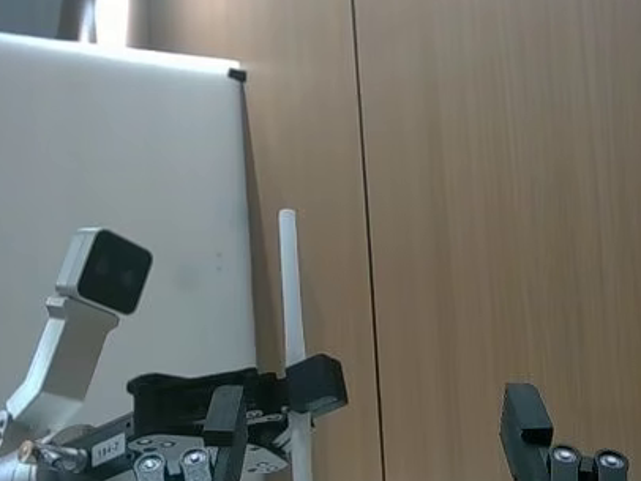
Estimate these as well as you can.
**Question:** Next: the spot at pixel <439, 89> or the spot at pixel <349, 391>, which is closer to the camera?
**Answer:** spot at pixel <439, 89>

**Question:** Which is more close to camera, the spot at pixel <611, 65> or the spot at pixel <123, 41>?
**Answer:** spot at pixel <611, 65>

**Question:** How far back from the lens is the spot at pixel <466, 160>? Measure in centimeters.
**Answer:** 52.8

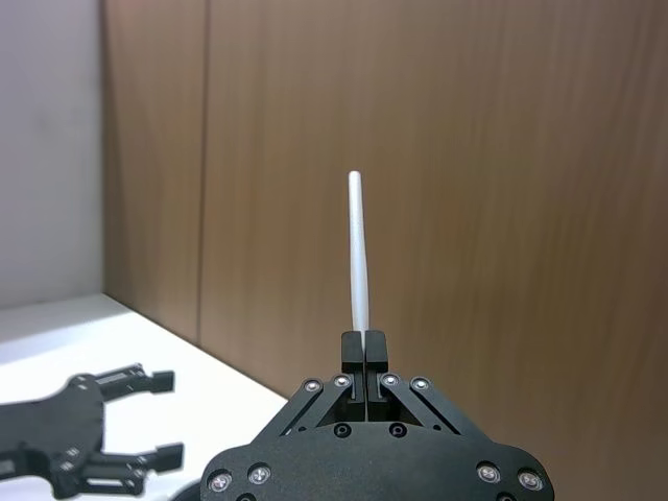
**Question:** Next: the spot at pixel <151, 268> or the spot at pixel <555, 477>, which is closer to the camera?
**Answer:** spot at pixel <555, 477>

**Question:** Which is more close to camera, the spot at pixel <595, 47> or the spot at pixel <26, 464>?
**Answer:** spot at pixel <26, 464>

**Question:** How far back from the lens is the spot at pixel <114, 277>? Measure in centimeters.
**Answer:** 89.2

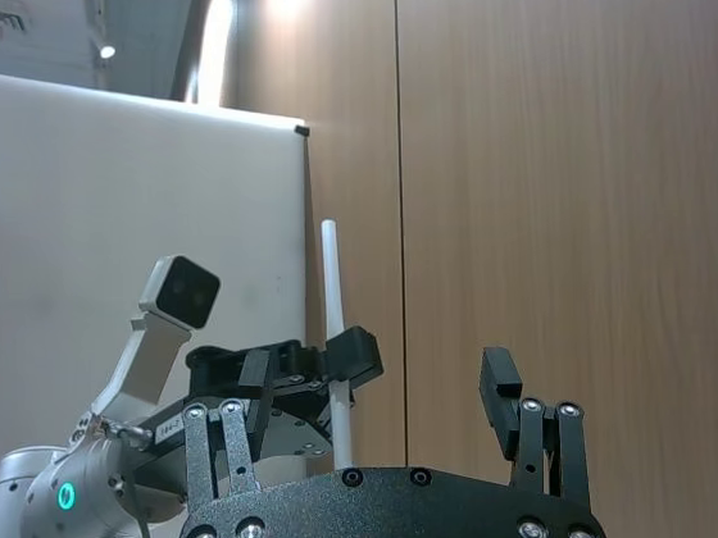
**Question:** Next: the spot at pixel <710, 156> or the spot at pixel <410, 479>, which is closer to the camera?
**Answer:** spot at pixel <410, 479>

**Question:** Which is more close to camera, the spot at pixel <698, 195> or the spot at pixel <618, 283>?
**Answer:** spot at pixel <698, 195>

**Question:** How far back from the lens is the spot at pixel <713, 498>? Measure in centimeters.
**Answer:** 30.2

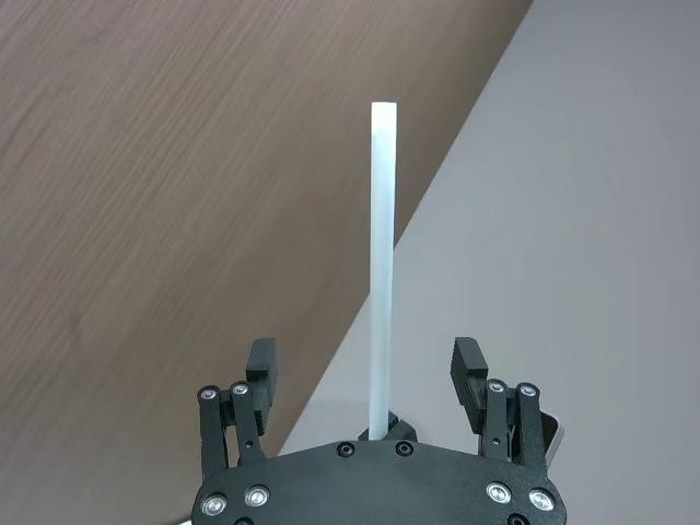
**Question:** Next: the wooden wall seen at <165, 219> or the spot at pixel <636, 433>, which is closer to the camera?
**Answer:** wooden wall seen at <165, 219>

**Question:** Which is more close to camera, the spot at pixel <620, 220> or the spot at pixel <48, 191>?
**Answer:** spot at pixel <48, 191>

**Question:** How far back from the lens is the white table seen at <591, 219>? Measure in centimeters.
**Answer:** 75.2

